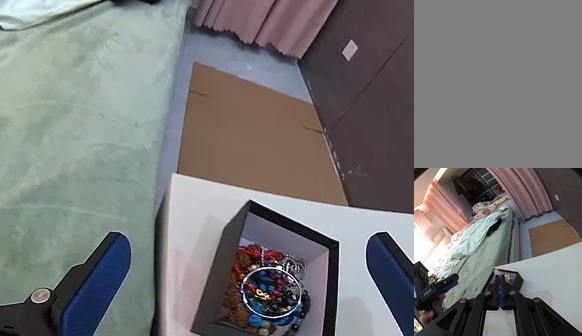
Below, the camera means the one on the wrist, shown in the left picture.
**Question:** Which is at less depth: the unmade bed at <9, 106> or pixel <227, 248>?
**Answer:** Pixel <227, 248>.

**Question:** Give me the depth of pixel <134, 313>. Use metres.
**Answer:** Approximately 0.213 m.

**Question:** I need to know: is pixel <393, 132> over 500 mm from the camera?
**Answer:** Yep.

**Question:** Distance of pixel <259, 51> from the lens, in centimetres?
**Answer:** Approximately 164.7 cm.

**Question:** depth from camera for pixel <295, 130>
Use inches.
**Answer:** Approximately 48.8 in.

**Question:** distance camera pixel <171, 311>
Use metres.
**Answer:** Approximately 0.222 m.

